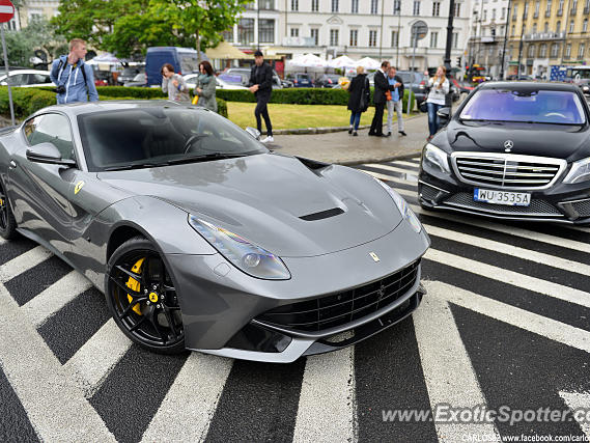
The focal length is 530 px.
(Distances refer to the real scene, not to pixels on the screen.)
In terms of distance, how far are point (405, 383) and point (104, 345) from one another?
1.79 metres

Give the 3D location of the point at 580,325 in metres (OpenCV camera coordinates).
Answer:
(1.88, 0.68, 3.49)

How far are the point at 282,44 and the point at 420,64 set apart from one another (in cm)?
2064

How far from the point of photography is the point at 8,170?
466cm

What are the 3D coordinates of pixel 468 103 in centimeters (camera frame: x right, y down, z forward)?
(229, -156, 699)

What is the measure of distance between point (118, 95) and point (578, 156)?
16.3 m

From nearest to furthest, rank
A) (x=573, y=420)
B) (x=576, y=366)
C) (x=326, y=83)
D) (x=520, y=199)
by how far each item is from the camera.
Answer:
1. (x=573, y=420)
2. (x=576, y=366)
3. (x=520, y=199)
4. (x=326, y=83)

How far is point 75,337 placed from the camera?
333 centimetres

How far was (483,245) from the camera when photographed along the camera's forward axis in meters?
5.15

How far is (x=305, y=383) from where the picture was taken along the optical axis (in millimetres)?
2824

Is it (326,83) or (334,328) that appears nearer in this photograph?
(334,328)

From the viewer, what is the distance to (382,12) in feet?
238

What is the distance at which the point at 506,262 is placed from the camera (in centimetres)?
467

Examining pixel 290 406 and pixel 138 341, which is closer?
pixel 290 406

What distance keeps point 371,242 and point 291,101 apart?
1974cm

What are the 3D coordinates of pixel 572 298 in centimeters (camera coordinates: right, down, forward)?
(206, 57, 392)

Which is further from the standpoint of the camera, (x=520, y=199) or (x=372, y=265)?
(x=520, y=199)

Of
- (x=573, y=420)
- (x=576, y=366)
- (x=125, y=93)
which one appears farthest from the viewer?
(x=125, y=93)

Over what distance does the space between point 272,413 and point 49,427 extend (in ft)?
3.39

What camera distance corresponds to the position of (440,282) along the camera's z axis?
4203 mm

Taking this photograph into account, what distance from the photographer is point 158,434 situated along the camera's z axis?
2.43 m

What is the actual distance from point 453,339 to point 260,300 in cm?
141

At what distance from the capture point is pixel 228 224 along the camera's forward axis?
9.40ft
